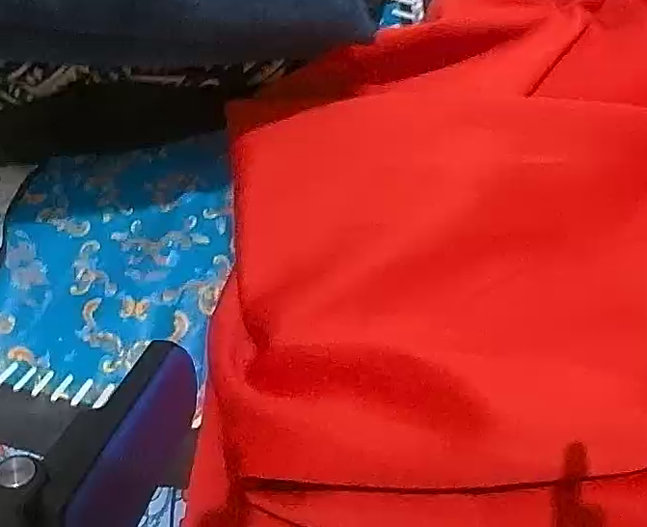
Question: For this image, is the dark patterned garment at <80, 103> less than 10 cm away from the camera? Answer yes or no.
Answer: No.

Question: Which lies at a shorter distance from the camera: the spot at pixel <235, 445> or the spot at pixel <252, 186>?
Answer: The spot at pixel <235, 445>.

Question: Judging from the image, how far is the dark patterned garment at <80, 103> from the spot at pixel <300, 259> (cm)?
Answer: 14.5 cm.

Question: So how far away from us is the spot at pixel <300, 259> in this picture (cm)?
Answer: 23.2 cm.

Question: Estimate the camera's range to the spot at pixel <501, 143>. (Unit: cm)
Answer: 23.9 cm.

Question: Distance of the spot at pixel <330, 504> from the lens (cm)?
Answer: 17.5 cm.

